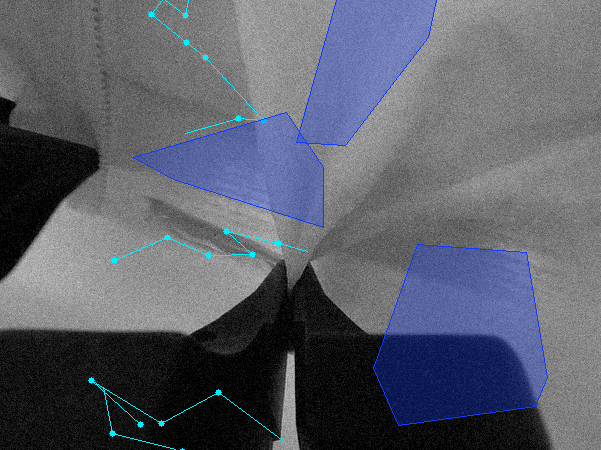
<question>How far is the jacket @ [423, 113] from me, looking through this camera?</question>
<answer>127 mm.</answer>
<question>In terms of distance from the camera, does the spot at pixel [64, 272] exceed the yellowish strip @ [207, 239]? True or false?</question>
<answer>True.</answer>
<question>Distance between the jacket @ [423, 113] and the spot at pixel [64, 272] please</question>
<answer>226 mm.</answer>
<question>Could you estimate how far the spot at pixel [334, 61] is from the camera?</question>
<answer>133 mm.</answer>
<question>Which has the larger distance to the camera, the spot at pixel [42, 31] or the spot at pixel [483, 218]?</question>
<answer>The spot at pixel [42, 31].</answer>
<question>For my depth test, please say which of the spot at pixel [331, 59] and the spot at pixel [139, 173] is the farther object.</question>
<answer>The spot at pixel [139, 173].</answer>
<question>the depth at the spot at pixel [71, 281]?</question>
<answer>227 mm.</answer>
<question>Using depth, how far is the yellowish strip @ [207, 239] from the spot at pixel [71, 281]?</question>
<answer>111 mm.</answer>
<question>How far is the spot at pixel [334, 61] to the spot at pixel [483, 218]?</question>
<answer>79 mm.</answer>
